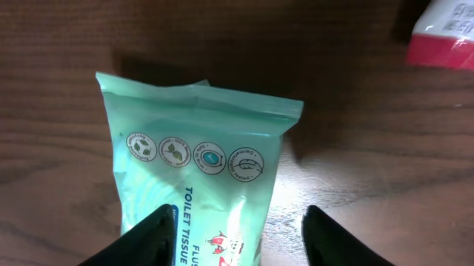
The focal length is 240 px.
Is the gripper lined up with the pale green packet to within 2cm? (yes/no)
No
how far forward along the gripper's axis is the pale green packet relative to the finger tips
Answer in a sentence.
It's 1.8cm.
